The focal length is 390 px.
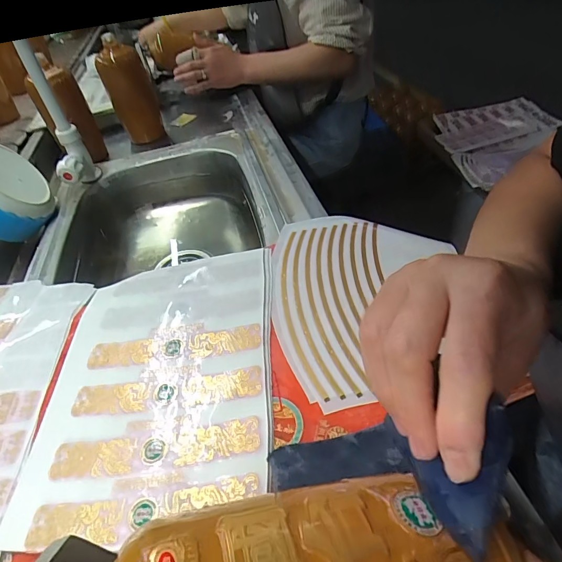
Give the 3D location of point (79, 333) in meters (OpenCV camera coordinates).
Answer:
(-0.216, 0.057, 0.418)

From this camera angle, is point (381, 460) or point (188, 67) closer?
point (381, 460)

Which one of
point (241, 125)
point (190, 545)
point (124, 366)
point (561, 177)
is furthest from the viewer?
point (241, 125)

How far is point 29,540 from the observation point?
0.284m

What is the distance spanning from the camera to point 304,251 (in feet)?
1.532

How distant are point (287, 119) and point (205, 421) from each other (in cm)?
85.5

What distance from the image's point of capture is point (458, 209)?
144.0cm

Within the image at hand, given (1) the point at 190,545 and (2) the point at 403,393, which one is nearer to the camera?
(1) the point at 190,545

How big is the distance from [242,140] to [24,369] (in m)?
0.527

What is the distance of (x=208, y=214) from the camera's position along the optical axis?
2.369 feet

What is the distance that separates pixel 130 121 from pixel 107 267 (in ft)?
0.967

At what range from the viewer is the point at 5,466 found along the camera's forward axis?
0.332m

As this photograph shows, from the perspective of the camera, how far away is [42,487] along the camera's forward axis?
1.017ft

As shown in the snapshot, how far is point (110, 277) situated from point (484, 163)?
1124 mm

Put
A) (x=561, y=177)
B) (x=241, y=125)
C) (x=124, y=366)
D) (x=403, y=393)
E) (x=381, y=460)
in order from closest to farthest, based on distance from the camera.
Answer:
(x=403, y=393), (x=381, y=460), (x=561, y=177), (x=124, y=366), (x=241, y=125)

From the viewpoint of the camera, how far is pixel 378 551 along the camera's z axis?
0.495 ft

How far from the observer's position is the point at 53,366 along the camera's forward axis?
15.70 inches

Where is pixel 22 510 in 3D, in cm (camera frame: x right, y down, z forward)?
(-20.0, 17.7, 30.0)

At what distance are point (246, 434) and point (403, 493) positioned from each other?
0.164 metres

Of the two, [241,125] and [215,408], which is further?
[241,125]

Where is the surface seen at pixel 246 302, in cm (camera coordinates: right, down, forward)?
(-3.7, 2.3, 41.4)

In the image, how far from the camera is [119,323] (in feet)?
1.363

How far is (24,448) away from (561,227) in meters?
0.473
